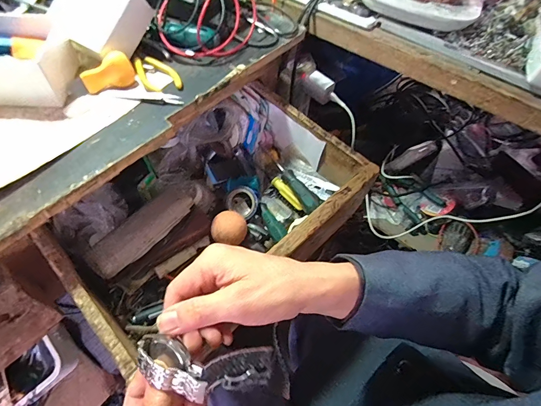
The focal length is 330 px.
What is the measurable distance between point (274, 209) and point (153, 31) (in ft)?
1.00

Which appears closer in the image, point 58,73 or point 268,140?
point 58,73

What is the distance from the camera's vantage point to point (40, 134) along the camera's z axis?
0.35 m

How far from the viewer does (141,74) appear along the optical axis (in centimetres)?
39.9

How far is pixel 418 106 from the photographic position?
31.34 inches

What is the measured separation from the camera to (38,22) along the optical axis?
14.96 inches

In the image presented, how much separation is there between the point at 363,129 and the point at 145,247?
0.61 metres

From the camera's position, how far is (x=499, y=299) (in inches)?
13.02

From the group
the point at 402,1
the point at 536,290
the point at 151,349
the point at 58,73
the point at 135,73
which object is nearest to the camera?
the point at 151,349

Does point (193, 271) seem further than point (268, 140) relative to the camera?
No

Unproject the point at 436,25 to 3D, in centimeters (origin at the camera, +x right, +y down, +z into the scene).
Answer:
(22.3, -23.9, 47.2)

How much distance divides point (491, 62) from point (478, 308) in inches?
12.54

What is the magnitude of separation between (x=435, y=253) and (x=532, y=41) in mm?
322

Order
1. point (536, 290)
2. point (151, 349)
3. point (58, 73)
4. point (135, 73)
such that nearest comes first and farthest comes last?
point (151, 349) < point (536, 290) < point (58, 73) < point (135, 73)

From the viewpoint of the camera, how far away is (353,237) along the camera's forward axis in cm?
104.4

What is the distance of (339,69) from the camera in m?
0.81

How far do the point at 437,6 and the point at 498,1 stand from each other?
0.10 meters

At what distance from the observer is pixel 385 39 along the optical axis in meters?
0.48

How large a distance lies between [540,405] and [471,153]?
0.63 metres

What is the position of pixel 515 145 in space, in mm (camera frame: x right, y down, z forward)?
(515, -122, 754)

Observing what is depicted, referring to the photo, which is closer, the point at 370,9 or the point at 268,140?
the point at 370,9

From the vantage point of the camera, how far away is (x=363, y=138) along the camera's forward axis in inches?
32.67

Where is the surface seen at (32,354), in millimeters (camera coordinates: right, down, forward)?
(-521, 332, 690)
